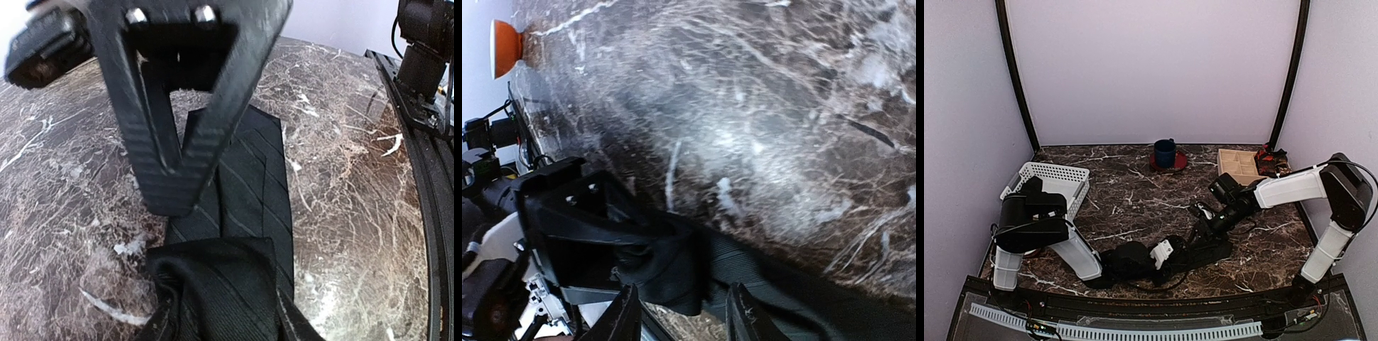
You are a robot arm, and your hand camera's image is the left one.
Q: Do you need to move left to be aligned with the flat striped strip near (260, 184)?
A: No
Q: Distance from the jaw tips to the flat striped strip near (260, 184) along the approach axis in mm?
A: I'd say 66 millimeters.
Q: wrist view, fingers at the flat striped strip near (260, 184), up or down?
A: Up in the wrist-cam view.
